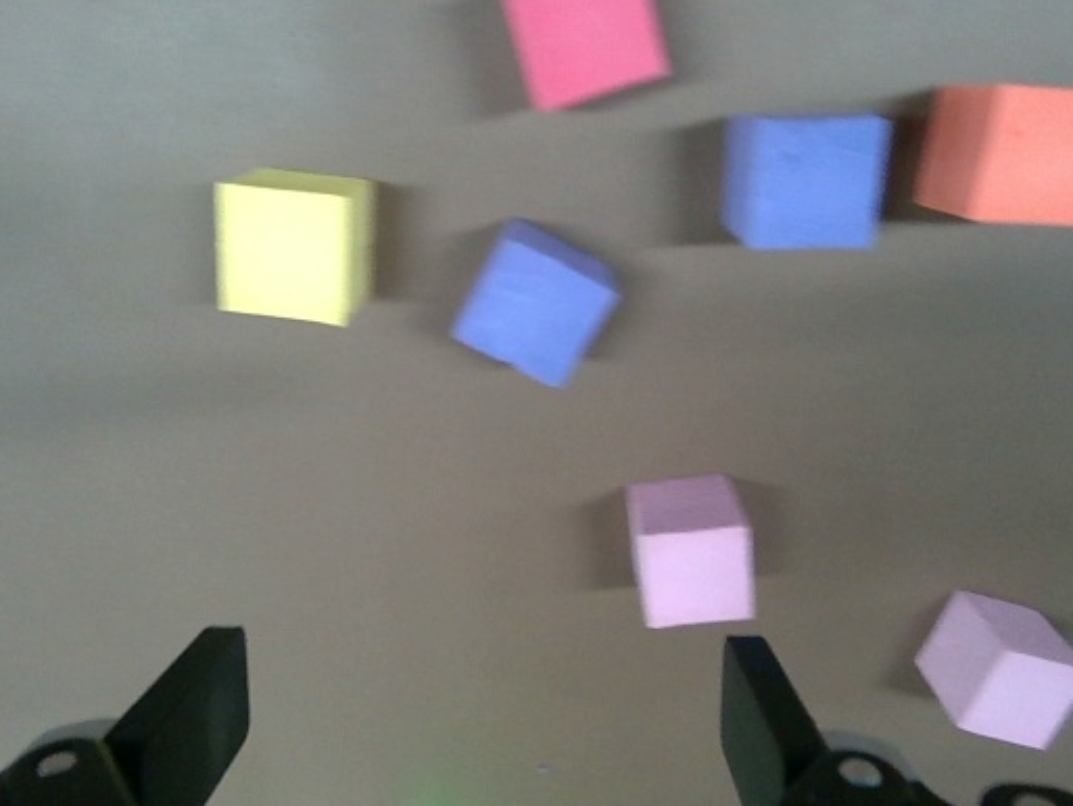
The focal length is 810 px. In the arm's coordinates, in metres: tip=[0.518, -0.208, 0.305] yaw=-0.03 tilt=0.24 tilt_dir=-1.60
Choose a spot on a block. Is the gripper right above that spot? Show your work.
Block: pixel (1005, 675)
Where the gripper would land: (514, 332)
Gap right in the image ≈ 0.288 m
Gap up in the image ≈ -0.221 m
Image right, in the arm's axes = (cos(yaw), sin(yaw)) = (cos(-0.03), sin(-0.03)) = (1.000, -0.030)
Image up, in the arm's axes = (-sin(yaw), cos(yaw)) = (0.030, 1.000)
Move = gap right · image right + gap up · image up = 0.288 · (1.000, -0.030) + (-0.221) · (0.030, 1.000) = (0.281, -0.230) m
Target = tip + move = (0.518, -0.208) + (0.281, -0.230) = (0.799, -0.438) m
Distance to move = √(0.281² + (-0.230)²) = 0.363 m
Lined up (within 0.02 m)? 0.363 ≥ 0.02, so no
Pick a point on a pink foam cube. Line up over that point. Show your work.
Pink foam cube: pixel (689, 527)
Where the gripper would land: (514, 332)
Gap right in the image ≈ 0.095 m
Gap up in the image ≈ -0.118 m
Image right, in the arm's axes = (cos(yaw), sin(yaw)) = (cos(-0.03), sin(-0.03)) = (1.000, -0.030)
Image up, in the arm's axes = (-sin(yaw), cos(yaw)) = (0.030, 1.000)
Move = gap right · image right + gap up · image up = 0.095 · (1.000, -0.030) + (-0.118) · (0.030, 1.000) = (0.091, -0.121) m
Target = tip + move = (0.518, -0.208) + (0.091, -0.121) = (0.609, -0.329) m
Distance to move = √(0.091² + (-0.121)²) = 0.151 m
Lined up before moving (within 0.02 m)? 0.151 ≥ 0.02, so no
